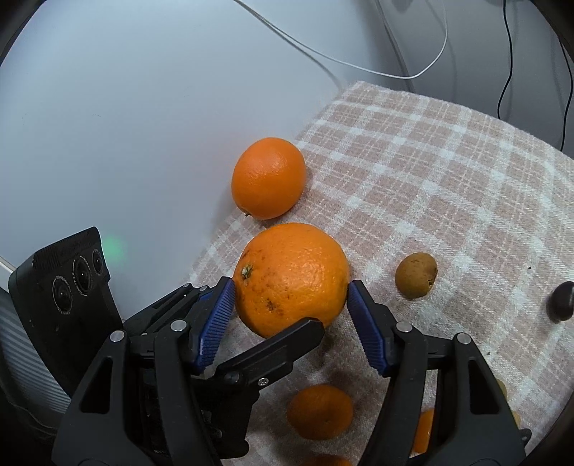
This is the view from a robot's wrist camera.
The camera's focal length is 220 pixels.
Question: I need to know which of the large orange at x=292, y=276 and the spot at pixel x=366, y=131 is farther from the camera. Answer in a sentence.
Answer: In this photo, of the large orange at x=292, y=276 and the spot at pixel x=366, y=131, the more distant one is the spot at pixel x=366, y=131.

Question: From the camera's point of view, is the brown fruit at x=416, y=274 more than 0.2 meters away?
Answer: nope

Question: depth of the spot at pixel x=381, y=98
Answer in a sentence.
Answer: The range from the camera to the spot at pixel x=381, y=98 is 0.205 meters.

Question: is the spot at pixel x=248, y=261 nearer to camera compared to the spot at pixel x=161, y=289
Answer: yep

